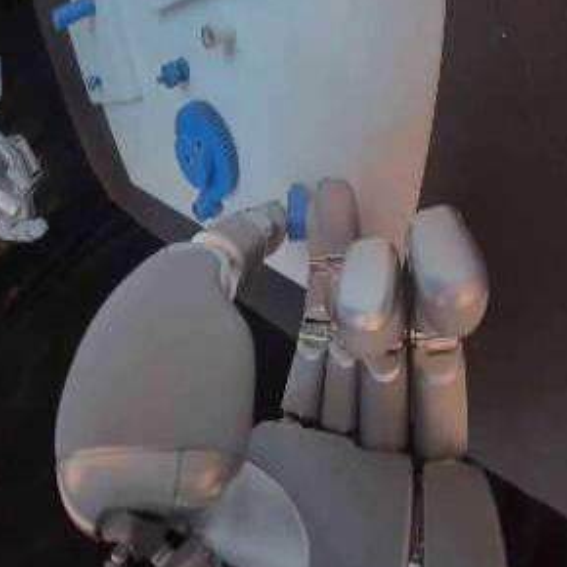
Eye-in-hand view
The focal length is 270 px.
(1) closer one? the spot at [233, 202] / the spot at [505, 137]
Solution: spot at [505, 137]
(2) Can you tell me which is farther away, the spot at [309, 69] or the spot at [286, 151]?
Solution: spot at [286, 151]
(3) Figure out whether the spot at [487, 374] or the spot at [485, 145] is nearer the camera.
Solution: spot at [485, 145]
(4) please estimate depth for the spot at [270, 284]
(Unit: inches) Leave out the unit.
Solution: 9.4
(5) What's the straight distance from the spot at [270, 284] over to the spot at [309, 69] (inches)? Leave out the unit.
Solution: 6.1
